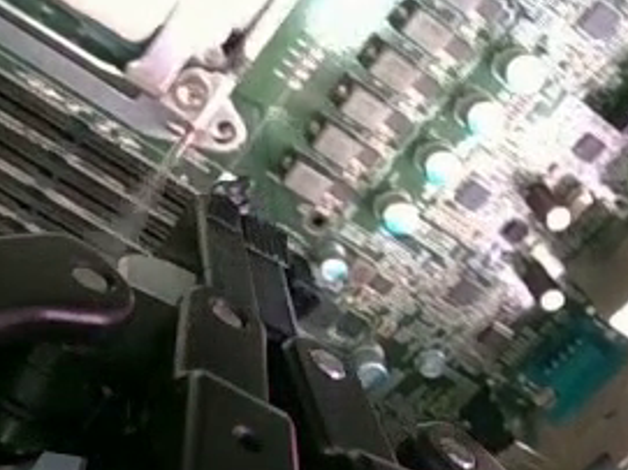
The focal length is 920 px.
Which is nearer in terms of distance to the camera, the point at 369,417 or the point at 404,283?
the point at 369,417

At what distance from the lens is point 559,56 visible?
8.56 inches

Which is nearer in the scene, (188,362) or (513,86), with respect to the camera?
(188,362)

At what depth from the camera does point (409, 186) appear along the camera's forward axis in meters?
0.226

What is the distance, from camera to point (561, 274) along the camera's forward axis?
240mm

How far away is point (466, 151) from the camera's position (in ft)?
0.730

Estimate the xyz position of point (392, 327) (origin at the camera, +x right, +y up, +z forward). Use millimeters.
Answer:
(19, -24, 241)

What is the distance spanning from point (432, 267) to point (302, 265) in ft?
0.109

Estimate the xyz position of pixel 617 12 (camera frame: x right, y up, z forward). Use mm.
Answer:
(64, 48, 215)

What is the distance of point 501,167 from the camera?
0.227m

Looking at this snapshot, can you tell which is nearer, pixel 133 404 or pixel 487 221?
pixel 133 404

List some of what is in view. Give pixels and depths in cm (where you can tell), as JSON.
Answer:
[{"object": "thin lever wire", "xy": [154, 191]}, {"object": "cpu cover", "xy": [184, 45], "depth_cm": 19.6}]

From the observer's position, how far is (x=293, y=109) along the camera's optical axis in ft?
0.700

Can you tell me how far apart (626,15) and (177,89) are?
99mm

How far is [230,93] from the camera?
210 millimetres

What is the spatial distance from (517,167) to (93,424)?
5.67 inches

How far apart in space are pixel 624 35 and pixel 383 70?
0.054m

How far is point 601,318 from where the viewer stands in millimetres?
222
